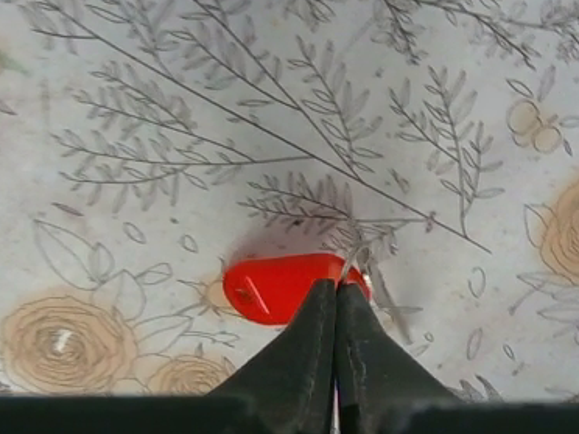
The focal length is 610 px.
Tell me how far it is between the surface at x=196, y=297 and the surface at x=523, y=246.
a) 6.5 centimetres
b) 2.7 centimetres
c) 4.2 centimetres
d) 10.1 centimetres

d)

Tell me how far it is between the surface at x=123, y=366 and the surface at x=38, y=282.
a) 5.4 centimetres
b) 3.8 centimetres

b)

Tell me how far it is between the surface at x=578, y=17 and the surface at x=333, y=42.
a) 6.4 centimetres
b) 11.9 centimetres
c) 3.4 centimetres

a)

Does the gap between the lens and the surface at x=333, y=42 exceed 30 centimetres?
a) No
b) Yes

a)

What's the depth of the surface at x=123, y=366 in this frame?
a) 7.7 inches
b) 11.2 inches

a)

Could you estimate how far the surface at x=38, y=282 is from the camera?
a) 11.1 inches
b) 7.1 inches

b)

